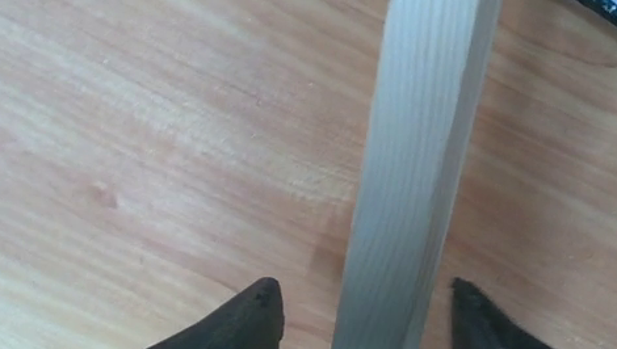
Input: Now determine: the spot at <105, 348> or the spot at <521, 286>, which is farther from the camera?
[A] the spot at <521, 286>
[B] the spot at <105, 348>
Output: [B] the spot at <105, 348>
Input: Check which of the spot at <407, 335> and the spot at <538, 63> is farther from the camera.
[A] the spot at <407, 335>
[B] the spot at <538, 63>
Output: [B] the spot at <538, 63>
Input: Is the spot at <330, 146> less than 40 centimetres from the camera?
[A] No
[B] Yes
Output: [B] Yes
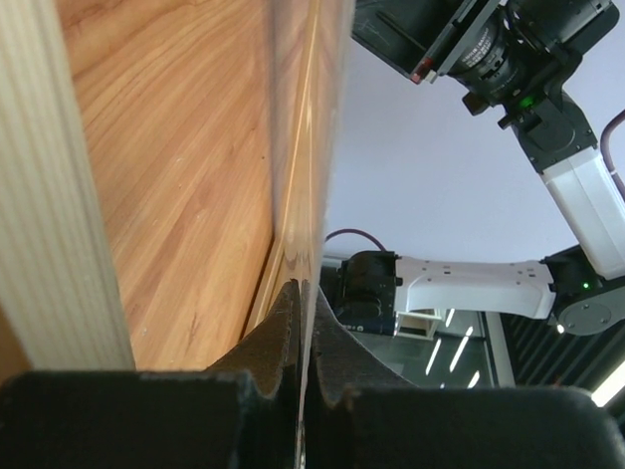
Input: Now determine: the spot at <212, 241> or the spot at <382, 295>, which is farther from the camera?
[A] the spot at <382, 295>
[B] the spot at <212, 241>
Output: [A] the spot at <382, 295>
Input: Check which of the spot at <120, 260> and the spot at <457, 283> is farther from the camera.
[A] the spot at <457, 283>
[B] the spot at <120, 260>
Output: [A] the spot at <457, 283>
Input: Is the spot at <408, 347> less than 900 centimetres from the camera?
[A] No
[B] Yes
Output: [B] Yes
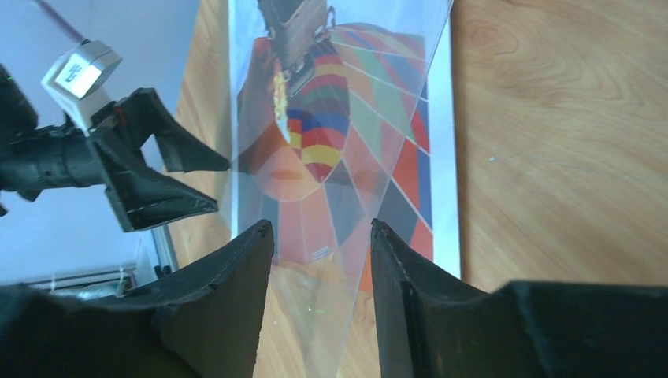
Input: Now determine: the spot at <586, 177> or the spot at <76, 174>, which is farther from the camera?
[A] the spot at <76, 174>
[B] the spot at <586, 177>
Output: [A] the spot at <76, 174>
Input: Check which of the spot at <320, 250> and the spot at <289, 363> is farther from the camera.
[A] the spot at <320, 250>
[B] the spot at <289, 363>
Output: [B] the spot at <289, 363>
Input: Is the spot at <254, 72> less than 17 centimetres from the camera?
[A] No
[B] Yes
Output: [A] No
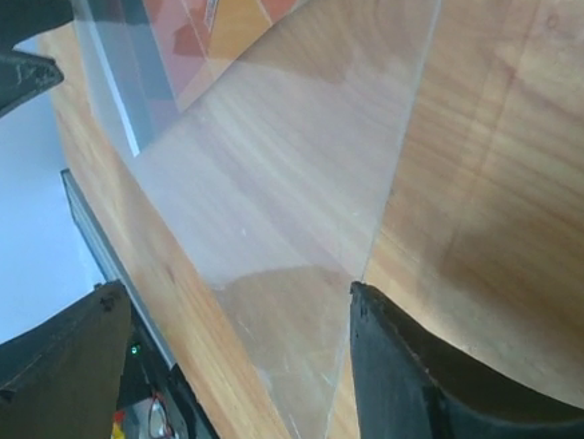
Input: Now determine: the spot at <175, 288> or the spot at <242, 141>, which is farther from the camera?
[A] the spot at <242, 141>
[B] the spot at <175, 288>
Output: [B] the spot at <175, 288>
Input: Check which of the spot at <357, 135> and the spot at <533, 245> is farther from the camera.
[A] the spot at <357, 135>
[B] the spot at <533, 245>
Output: [A] the spot at <357, 135>
Input: Is the spot at <507, 201> less than 9.3 centimetres from the camera?
[A] Yes
[B] No
Output: [B] No
